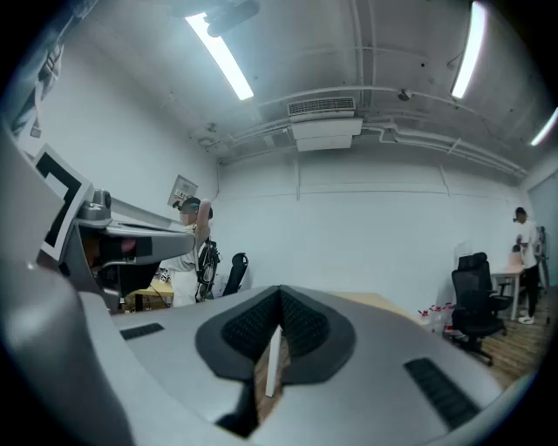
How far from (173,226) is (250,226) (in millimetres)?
1173

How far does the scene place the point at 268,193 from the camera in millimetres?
2009

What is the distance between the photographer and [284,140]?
207.4cm

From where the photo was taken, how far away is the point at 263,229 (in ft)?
6.150

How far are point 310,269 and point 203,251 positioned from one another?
3.914 feet

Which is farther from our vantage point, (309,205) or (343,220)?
(309,205)

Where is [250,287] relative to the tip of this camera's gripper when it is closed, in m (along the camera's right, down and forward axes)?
(-0.425, 0.861, 1.605)

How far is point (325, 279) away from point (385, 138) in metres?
1.998

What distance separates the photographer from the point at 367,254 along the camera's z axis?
1.363 metres

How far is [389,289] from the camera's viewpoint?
1.171 m

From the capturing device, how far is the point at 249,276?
1.758m

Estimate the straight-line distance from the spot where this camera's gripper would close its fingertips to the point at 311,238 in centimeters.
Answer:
157.8

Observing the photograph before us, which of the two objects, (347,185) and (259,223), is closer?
(347,185)

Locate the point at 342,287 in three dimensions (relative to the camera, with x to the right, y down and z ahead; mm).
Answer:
(707, 759, 1365)

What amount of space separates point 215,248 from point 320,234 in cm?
119.2

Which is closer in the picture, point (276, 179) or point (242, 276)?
point (242, 276)

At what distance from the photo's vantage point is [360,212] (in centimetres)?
150.6

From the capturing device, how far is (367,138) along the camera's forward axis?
67.43 inches

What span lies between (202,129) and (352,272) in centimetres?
288.9

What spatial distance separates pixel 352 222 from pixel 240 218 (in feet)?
5.380

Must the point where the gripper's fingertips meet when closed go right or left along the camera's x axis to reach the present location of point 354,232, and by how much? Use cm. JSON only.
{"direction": "right", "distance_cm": 89.3}

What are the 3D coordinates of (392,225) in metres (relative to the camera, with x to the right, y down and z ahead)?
(1.363, 0.028, 1.332)

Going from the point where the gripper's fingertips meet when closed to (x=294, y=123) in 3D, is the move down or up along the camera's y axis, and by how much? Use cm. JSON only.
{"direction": "up", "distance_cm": 131.3}

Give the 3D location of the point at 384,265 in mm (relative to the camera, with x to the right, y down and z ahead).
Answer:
(1203, 494, 1262)

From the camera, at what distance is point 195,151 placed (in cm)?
187.3
